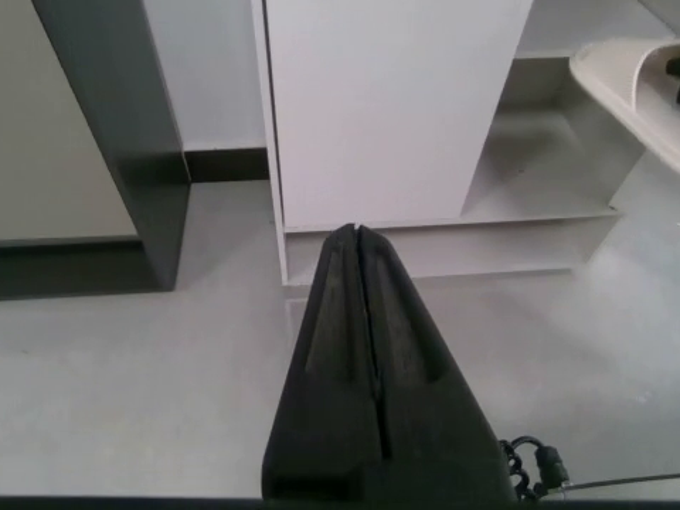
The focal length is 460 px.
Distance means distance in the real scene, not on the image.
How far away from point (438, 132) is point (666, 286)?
532 mm

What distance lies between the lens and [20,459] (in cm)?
57.0

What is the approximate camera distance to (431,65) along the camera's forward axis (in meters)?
0.475

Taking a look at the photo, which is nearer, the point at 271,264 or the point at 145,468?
the point at 145,468

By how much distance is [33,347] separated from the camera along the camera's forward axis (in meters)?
0.671

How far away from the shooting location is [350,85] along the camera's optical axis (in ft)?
1.587

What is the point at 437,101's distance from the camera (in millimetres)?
509

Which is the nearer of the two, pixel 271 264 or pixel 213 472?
pixel 213 472

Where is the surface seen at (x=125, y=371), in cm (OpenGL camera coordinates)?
(-31.3, -17.0, -65.4)

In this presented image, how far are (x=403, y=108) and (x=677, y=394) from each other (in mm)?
574

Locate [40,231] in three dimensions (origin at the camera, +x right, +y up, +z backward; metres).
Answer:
(-0.403, 0.031, -0.600)

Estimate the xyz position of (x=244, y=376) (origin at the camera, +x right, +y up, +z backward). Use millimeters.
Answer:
(-138, -174, -655)

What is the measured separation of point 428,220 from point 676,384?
0.436 metres

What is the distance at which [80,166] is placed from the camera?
52.7 centimetres

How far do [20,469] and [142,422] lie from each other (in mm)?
155

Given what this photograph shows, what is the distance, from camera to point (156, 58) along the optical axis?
2.353ft

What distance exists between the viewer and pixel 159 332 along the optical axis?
69.6cm

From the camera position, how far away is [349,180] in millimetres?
585

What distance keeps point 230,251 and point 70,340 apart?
28.5 centimetres

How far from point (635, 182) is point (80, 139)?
27.60 inches
